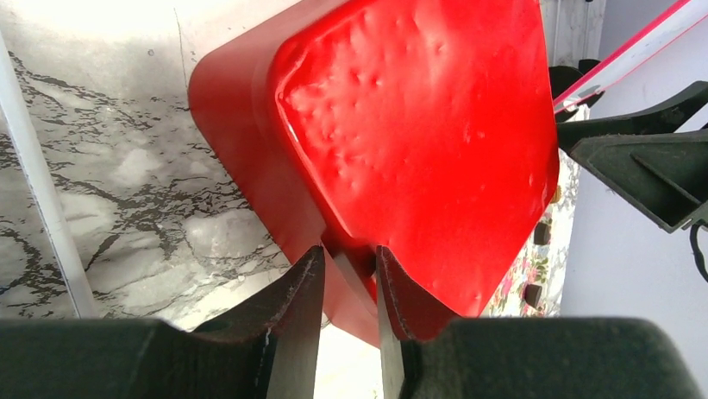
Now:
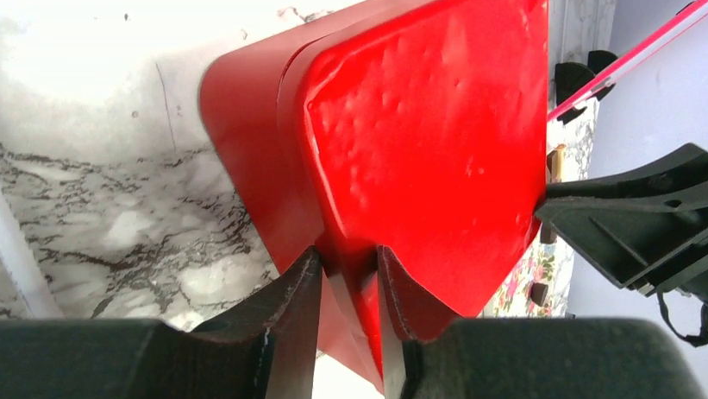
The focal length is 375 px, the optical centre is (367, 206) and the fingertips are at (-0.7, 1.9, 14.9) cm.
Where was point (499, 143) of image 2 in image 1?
[497, 103]
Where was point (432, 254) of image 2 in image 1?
[440, 227]
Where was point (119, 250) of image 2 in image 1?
[128, 187]
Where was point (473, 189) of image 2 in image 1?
[475, 155]
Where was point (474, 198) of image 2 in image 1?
[477, 166]
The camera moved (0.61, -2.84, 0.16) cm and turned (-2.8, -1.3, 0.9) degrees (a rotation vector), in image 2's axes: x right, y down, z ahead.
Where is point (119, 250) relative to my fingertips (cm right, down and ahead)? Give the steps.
Match in image 1: (128, 187)
Lens distortion: small
With the camera's turn undone = (128, 187) rotated by (2.8, 1.3, -0.9) degrees = (139, 173)
Parallax in y = 173 - 250 = -77 px
Pixels from centre = 173 - 206 = -33 px
Depth = (focal length * move down - pixels from centre * move ahead) / parallax = (375 * (-2.84) - (-33) * 0.16) / (-77) = (-1065 - (-5.28)) / (-77) = -1059.72 / (-77) = 13.8 cm
Right of the camera = (x - centre x) * depth / focal length = (119 - 367) * 13.8 / 375 = -9.1 cm
Down from the camera = (y - centre y) * depth / focal length = (250 - 206) * 13.8 / 375 = 1.6 cm
Offset = (right, down, depth) - fingertips = (-9.1, 1.6, 13.8) - (-0.7, 1.9, 14.9) = (-8.4, -0.3, -1.1) cm
Would closing now pinch that exact spot? no
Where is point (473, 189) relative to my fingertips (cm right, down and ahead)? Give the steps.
Match in image 1: (475, 155)
Lens distortion: small
With the camera's turn undone = (475, 155) rotated by (2.8, 1.3, -0.9) degrees = (484, 134)
Parallax in y = 134 - 189 = -55 px
Pixels from centre = 134 - 206 = -72 px
Depth = (focal length * move down - pixels from centre * move ahead) / parallax = (375 * (-2.84) - (-72) * 0.16) / (-55) = (-1065 - (-11.52)) / (-55) = -1053.48 / (-55) = 19.2 cm
Right of the camera = (x - centre x) * depth / focal length = (473 - 367) * 19.2 / 375 = 5.4 cm
Down from the camera = (y - centre y) * depth / focal length = (189 - 206) * 19.2 / 375 = -0.9 cm
Offset = (right, down, depth) - fingertips = (5.4, -0.9, 19.2) - (-0.7, 1.9, 14.9) = (6.1, -2.8, 4.3) cm
Would closing now pinch that exact spot? no
